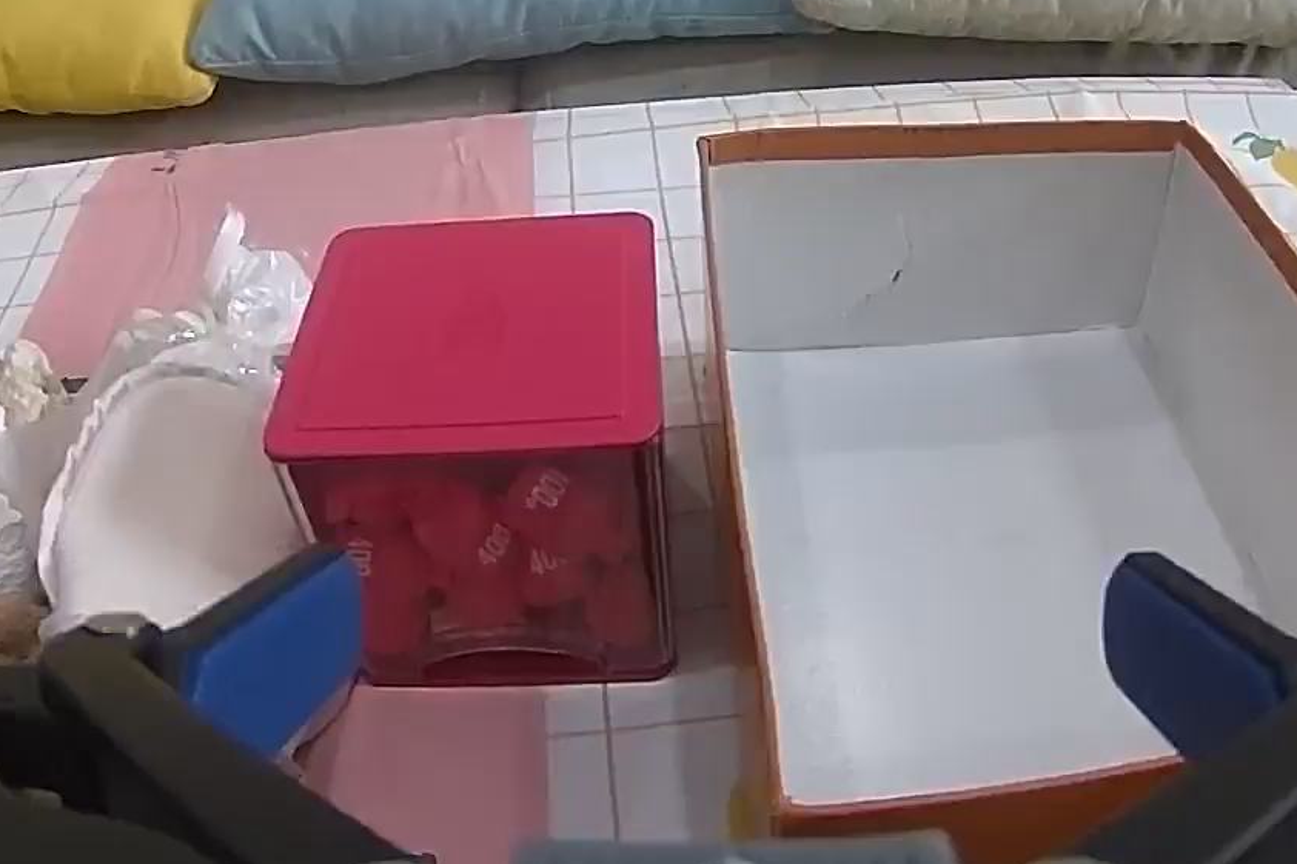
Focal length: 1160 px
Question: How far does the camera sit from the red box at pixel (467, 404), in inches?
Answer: 13.0 in

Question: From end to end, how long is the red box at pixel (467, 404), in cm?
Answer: 16.2 cm

